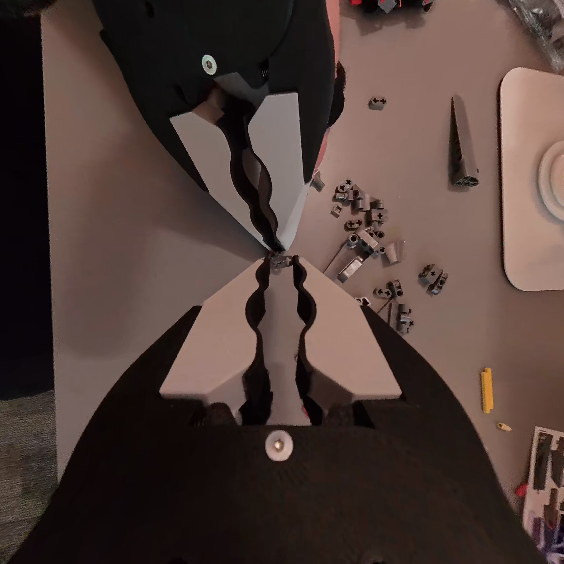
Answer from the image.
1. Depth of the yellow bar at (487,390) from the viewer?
The depth is 0.228 meters.
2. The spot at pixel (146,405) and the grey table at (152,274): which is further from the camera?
It's the grey table at (152,274).
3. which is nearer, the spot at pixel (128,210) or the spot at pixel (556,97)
It's the spot at pixel (128,210).
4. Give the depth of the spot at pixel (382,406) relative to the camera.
Roughly 0.061 meters.
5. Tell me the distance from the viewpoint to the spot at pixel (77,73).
The camera is 0.161 meters from the spot at pixel (77,73).
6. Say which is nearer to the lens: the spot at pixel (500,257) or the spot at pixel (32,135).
The spot at pixel (32,135) is closer to the camera.
